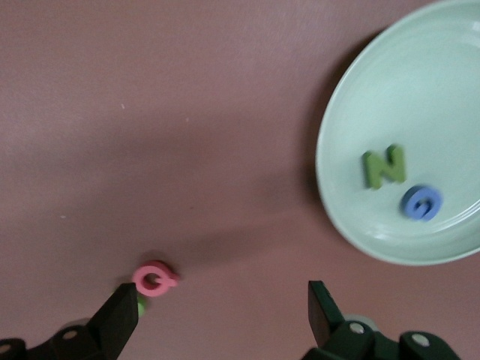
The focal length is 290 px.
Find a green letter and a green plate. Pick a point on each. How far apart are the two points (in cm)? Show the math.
Green letter: at (377, 168), depth ≈ 23.3 cm
Green plate: at (409, 91), depth ≈ 22.2 cm
Gap across the image ≈ 6.2 cm
Depth gap = 23.3 - 22.2 = 1.1 cm
Total distance = sqrt(gap across the image^2 + depth gap^2) = sqrt(6.2^2 + 1.1^2) = 6.3 cm
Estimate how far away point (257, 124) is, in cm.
22.7
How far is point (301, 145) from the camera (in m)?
0.23
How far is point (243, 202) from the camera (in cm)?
24.6
